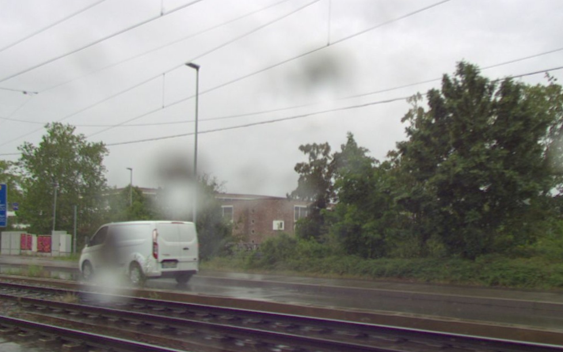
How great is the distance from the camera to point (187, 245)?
54.3 ft

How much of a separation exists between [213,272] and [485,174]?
785cm

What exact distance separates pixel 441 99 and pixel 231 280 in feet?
28.5

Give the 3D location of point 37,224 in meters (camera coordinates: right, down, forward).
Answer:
(-25.78, 4.97, 60.13)

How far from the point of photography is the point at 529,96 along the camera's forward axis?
694 inches

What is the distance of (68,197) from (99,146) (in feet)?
22.0

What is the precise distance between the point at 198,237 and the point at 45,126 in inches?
2136

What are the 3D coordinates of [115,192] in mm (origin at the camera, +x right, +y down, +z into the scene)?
(-19403, 1898, 66987)

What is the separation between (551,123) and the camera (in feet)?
57.0

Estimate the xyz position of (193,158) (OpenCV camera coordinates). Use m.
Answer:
(-3.80, -0.69, 24.95)

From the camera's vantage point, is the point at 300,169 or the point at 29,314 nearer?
the point at 29,314

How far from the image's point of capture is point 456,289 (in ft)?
53.7

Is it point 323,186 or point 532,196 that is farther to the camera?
point 323,186

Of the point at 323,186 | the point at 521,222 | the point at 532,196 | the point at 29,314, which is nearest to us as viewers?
the point at 29,314

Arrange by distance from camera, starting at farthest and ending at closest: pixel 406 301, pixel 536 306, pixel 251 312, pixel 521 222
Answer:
1. pixel 521 222
2. pixel 406 301
3. pixel 536 306
4. pixel 251 312

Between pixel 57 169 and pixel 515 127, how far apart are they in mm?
53555

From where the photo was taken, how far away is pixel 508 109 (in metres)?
16.6

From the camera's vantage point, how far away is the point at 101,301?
43.0 ft

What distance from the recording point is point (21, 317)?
1093 centimetres

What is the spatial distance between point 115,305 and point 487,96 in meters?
12.3

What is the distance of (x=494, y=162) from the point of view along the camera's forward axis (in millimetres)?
16183

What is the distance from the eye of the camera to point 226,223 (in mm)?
25843

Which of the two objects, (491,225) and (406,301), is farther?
(491,225)
